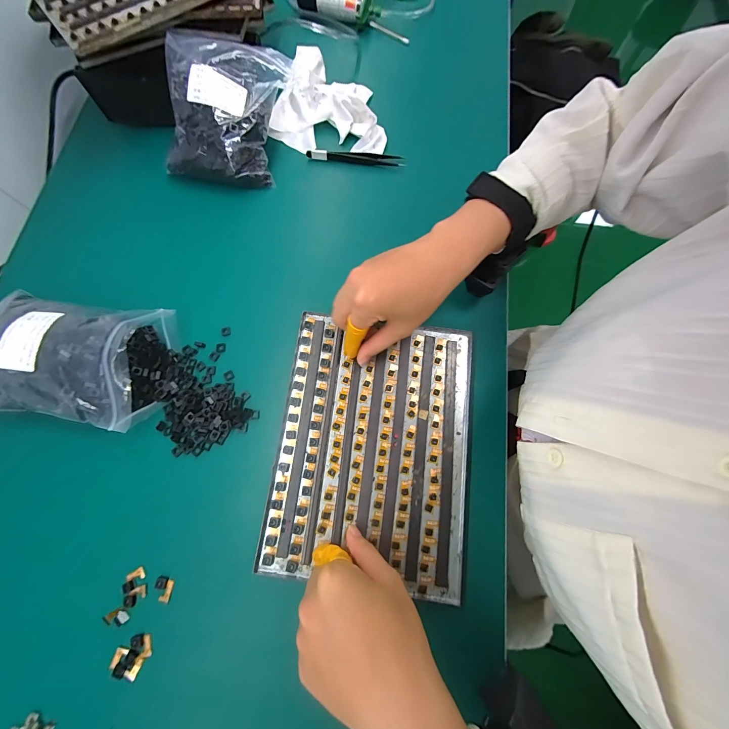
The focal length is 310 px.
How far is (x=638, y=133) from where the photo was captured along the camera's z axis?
0.745 feet

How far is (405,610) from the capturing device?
0.663ft

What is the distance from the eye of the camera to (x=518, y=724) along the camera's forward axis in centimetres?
19.2

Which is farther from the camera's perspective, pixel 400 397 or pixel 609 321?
pixel 400 397

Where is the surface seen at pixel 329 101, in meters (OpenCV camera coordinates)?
(-0.045, -0.339, 0.401)

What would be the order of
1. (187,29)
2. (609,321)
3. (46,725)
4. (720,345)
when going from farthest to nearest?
1. (187,29)
2. (46,725)
3. (609,321)
4. (720,345)

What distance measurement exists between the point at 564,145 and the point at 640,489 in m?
0.261

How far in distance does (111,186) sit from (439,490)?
569 mm

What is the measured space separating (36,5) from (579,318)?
0.646m

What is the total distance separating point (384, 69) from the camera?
613mm

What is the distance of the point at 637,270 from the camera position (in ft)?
0.734

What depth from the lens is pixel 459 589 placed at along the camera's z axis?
0.893 feet

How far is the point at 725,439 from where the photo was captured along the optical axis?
150 millimetres

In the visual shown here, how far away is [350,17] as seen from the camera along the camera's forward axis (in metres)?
0.464

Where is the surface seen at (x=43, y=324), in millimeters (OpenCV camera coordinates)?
(-282, -35, 273)

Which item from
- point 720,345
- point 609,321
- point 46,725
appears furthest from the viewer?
point 46,725

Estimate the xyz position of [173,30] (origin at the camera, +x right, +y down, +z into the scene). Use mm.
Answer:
(-214, -374, 349)

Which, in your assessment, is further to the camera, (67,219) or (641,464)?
(67,219)

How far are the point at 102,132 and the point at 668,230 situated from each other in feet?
2.185

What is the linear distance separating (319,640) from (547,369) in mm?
247

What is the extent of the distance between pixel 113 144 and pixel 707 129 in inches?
24.50

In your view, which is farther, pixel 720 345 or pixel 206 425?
pixel 206 425

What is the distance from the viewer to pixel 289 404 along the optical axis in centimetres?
31.6
